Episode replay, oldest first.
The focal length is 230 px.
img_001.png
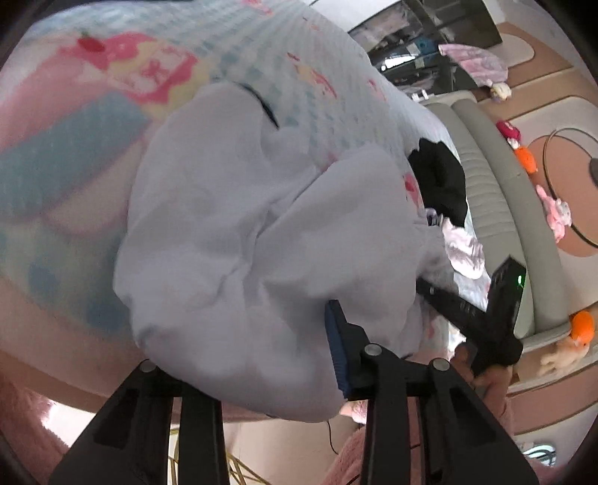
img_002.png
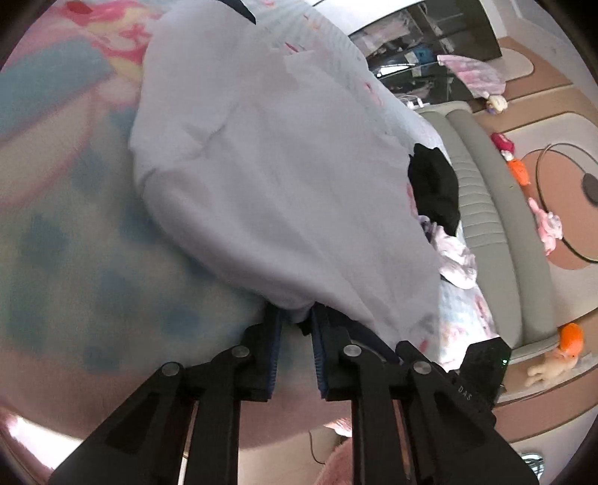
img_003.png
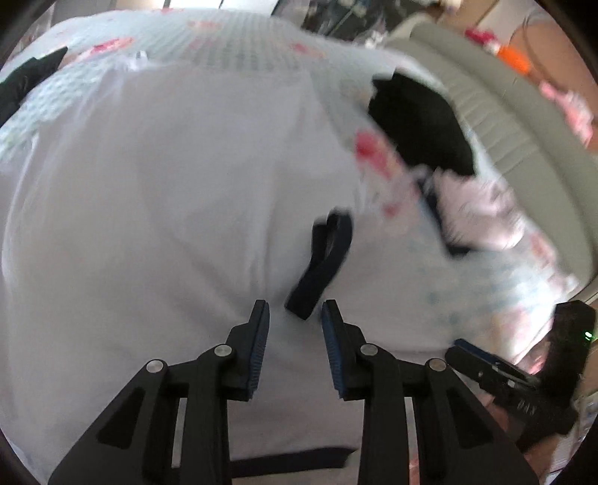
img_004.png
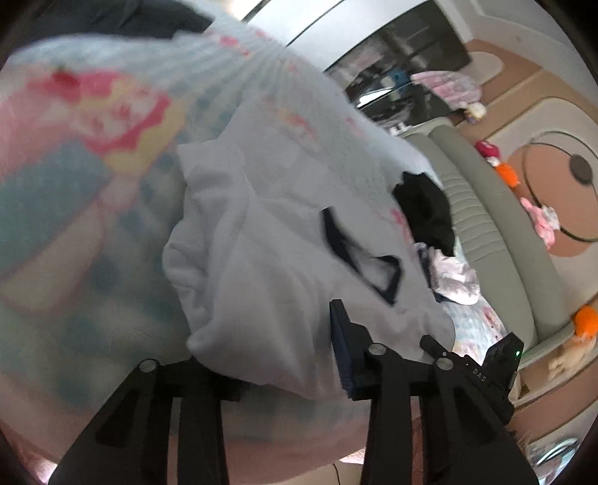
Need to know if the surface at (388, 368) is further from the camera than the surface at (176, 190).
no

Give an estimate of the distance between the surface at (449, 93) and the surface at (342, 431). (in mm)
2139 mm

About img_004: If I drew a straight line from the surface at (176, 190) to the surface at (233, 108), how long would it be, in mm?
161 mm

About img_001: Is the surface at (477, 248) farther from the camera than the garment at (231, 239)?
yes

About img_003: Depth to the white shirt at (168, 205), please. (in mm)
152 mm

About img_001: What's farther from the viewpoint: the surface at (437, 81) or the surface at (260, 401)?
the surface at (437, 81)

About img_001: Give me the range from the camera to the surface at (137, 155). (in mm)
86 mm

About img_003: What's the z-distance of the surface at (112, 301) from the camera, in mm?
105 mm

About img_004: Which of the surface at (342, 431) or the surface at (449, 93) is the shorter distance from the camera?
the surface at (342, 431)

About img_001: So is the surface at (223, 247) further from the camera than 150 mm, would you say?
no

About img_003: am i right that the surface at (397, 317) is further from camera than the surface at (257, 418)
yes

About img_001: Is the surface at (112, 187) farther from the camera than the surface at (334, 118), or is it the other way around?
the surface at (334, 118)

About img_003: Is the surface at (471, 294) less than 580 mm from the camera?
yes

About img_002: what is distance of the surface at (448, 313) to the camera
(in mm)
417 mm

